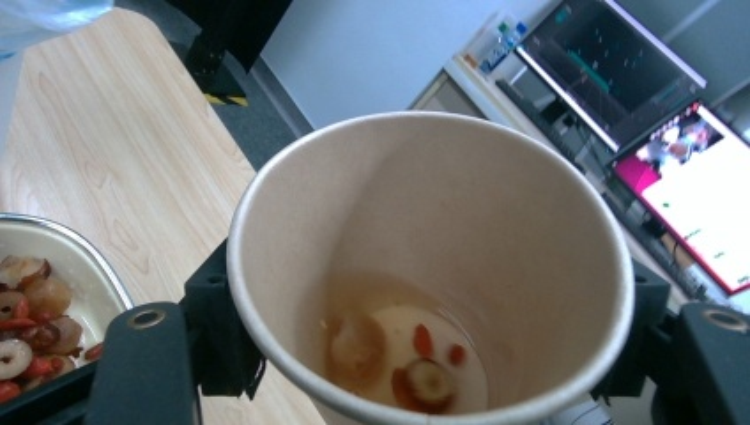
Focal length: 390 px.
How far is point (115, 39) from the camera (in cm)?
50.7
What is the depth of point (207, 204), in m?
0.431
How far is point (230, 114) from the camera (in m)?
1.581
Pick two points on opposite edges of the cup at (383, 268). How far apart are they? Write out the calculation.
Physical size ≈ 7.1 cm
Edges: (229, 268), (630, 268)
Size in pixels = 630 − 229 = 401 px
